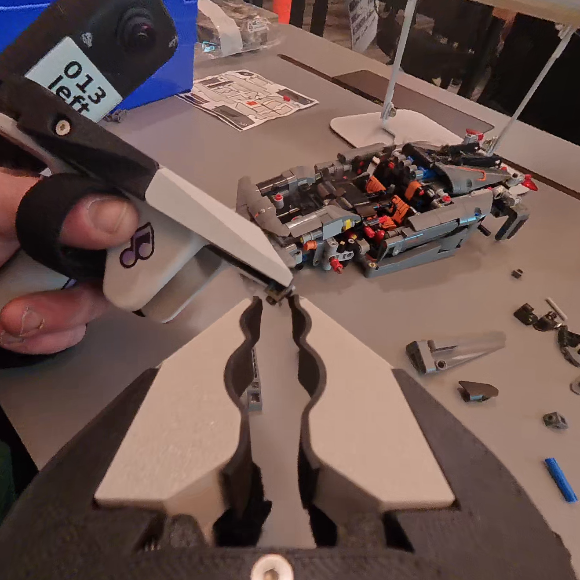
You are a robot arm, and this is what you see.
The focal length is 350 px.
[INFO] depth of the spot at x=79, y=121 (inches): 5.3
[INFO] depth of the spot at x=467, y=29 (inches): 71.2
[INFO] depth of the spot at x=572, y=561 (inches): 6.7
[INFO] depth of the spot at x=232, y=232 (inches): 5.5
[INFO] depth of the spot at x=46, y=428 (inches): 7.0
